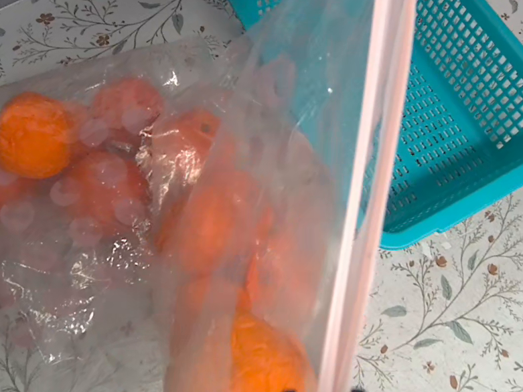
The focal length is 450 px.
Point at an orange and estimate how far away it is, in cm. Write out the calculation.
Location: (36, 123)
Opposite edges: (28, 177), (43, 95)
Apparent size = sqrt((43 - 28)^2 + (177 - 95)^2) = 83 px
Actual size ≈ 6.4 cm
Depth = focal length * actual size / apparent size = 450 * 6.4 / 83 = 34.7 cm
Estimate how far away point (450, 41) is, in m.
0.554
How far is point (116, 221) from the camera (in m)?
0.410
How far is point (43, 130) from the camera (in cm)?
36.0
